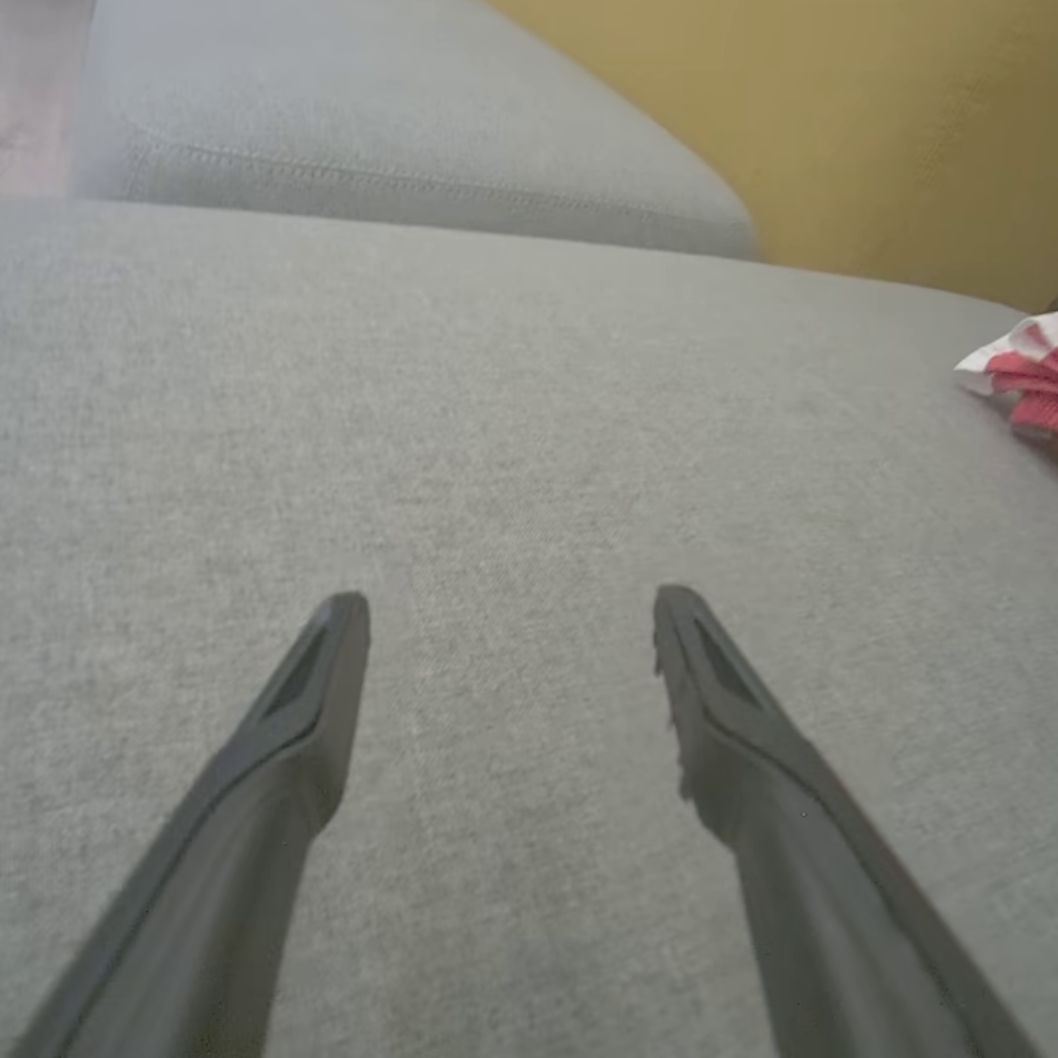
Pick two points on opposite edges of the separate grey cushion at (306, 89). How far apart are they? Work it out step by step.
Actual size ~ 51.0 cm
Edges: (88, 69), (654, 122)
Size in pixels = sqrt((654 - 88)**2 + (122 - 69)**2) = 568 px
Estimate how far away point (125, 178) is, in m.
0.46
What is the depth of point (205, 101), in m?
0.48
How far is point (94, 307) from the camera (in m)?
0.21
